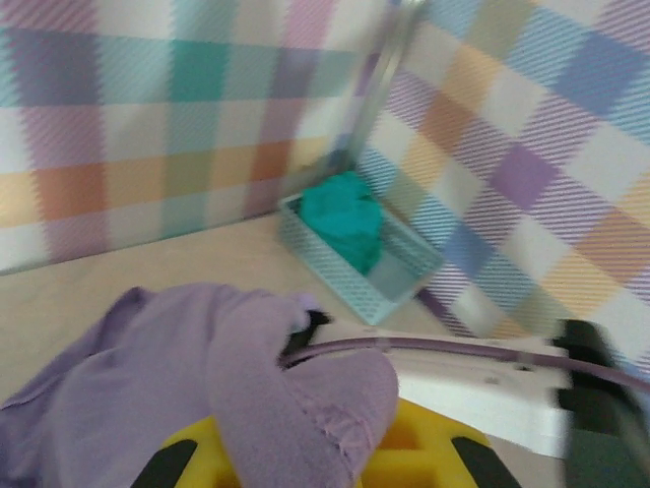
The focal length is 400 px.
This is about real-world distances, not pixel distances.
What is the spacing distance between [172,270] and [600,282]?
2.260ft

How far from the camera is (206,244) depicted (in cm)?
73.9

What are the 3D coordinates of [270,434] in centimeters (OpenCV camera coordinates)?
(-0.8, 3.1, 6.5)

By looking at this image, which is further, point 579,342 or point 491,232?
point 491,232

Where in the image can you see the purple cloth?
[152, 387]

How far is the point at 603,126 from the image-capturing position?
1.845 feet

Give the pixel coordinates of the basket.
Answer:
[405,284]

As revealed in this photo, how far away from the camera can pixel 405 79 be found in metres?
0.781

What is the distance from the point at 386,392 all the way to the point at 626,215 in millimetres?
656

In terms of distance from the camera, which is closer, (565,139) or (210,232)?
(565,139)

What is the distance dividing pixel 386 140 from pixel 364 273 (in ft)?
0.958

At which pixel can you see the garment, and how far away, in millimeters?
[344, 219], 752 millimeters

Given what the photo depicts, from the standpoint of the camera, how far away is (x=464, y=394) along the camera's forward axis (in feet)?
0.886

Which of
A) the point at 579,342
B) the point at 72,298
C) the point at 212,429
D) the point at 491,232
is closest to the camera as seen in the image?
the point at 212,429

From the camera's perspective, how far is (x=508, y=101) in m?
0.651

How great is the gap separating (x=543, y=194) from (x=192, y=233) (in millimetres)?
628

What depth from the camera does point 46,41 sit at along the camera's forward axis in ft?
1.412

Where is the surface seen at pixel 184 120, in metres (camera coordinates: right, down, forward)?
(-0.204, -0.189, 0.602)

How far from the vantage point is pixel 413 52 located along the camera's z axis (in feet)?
2.473

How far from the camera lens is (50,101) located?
471 millimetres
